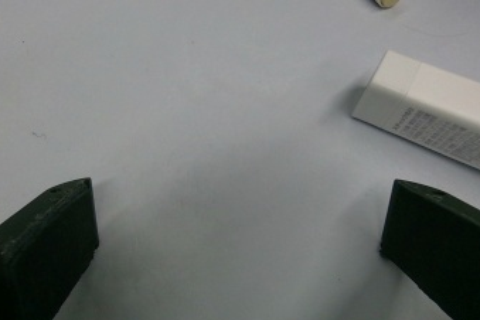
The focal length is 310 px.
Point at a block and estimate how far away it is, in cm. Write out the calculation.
Pixel: (443, 118)
Edge pixels: (431, 149), (461, 77)
Span in pixels = sqrt((461 - 431)^2 + (149 - 77)^2) = 78 px
Actual span: about 2.5 cm
Distance from the camera = focal length * actual span / span in pixels = 310 * 2.5 / 78 = 9.9 cm
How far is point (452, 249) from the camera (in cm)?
6.5
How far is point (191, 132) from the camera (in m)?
0.118
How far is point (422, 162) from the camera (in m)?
0.111
